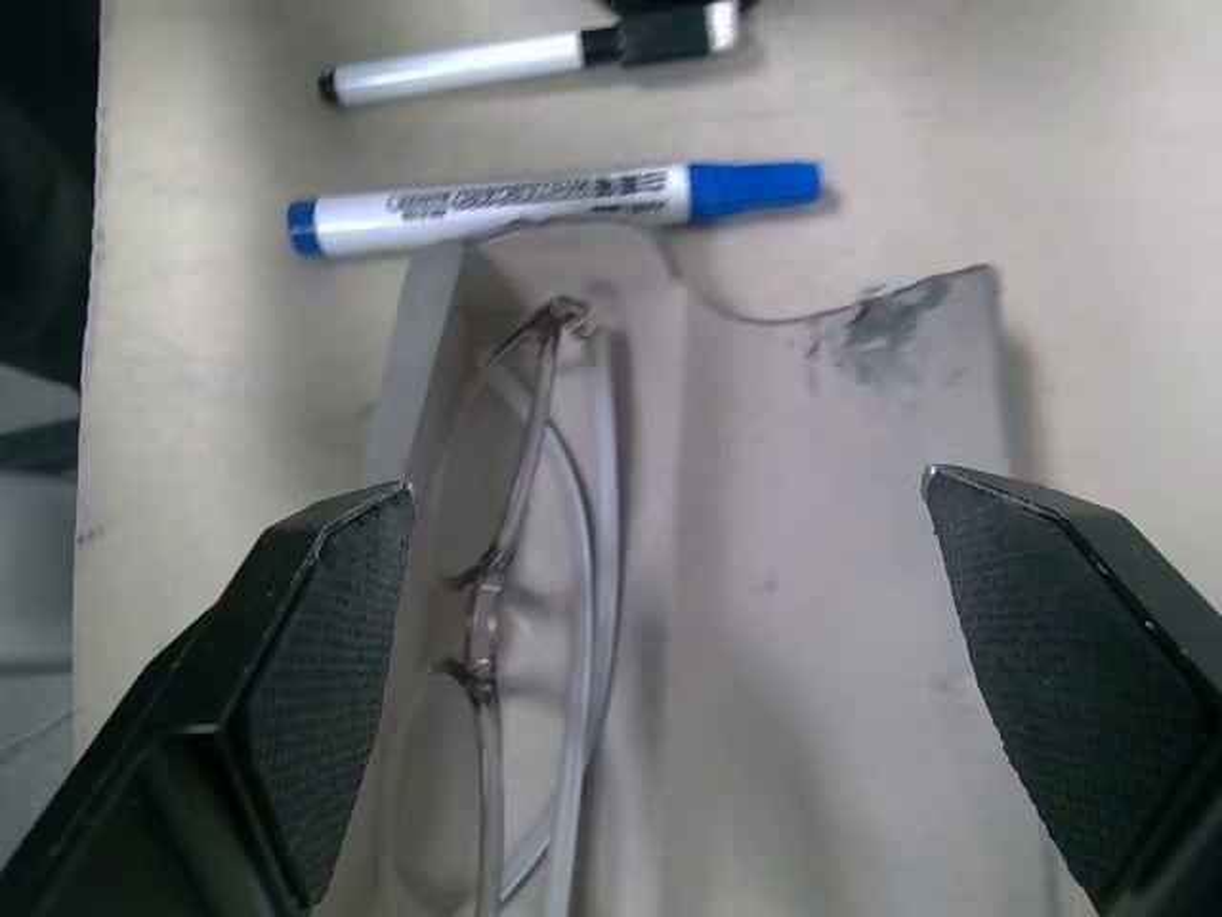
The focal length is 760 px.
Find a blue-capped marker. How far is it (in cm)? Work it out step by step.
Position in the image: (409, 218)
Edges: (288, 231), (820, 178)
Size in pixels = √((820 - 288)² + (231 - 178)²) = 535 px
True size ≈ 13.1 cm
Depth = focal length · true size / size in pixels = 760 · 13.1 / 535 = 18.6 cm
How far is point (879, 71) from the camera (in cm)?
19.1
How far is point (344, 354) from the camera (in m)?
0.186
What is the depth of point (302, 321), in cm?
19.0
